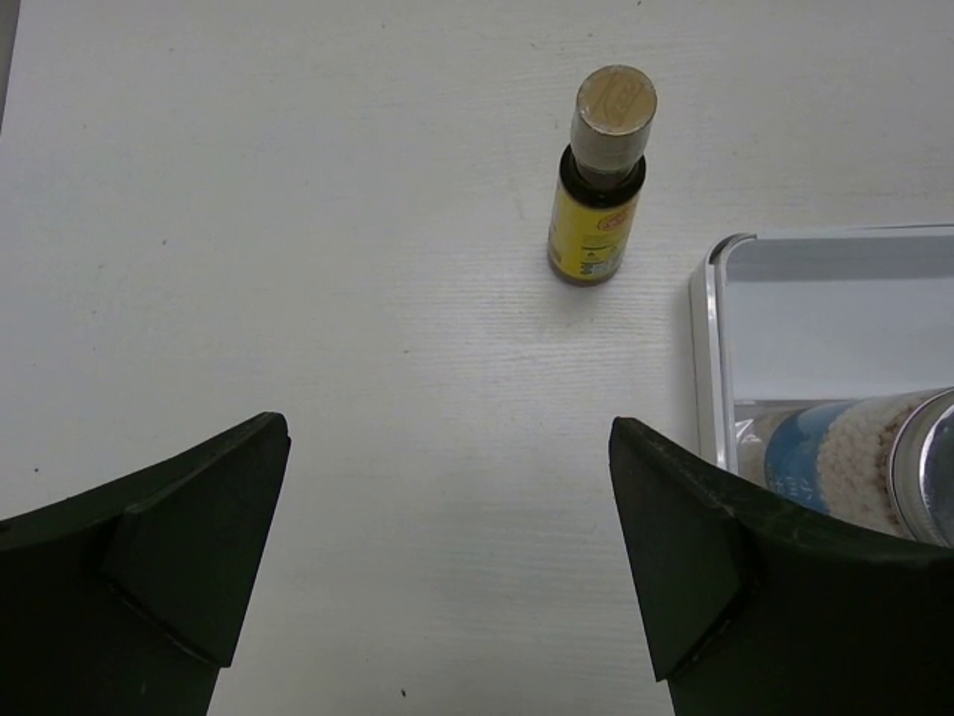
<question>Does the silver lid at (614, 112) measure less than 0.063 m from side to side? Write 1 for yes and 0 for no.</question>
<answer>1</answer>
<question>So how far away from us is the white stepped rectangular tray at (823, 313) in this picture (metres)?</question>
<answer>0.320</answer>
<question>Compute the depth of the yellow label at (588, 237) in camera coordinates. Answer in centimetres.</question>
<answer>27.5</answer>
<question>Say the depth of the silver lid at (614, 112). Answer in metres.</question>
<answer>0.200</answer>
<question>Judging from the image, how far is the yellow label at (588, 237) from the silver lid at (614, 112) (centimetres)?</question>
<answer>8.0</answer>
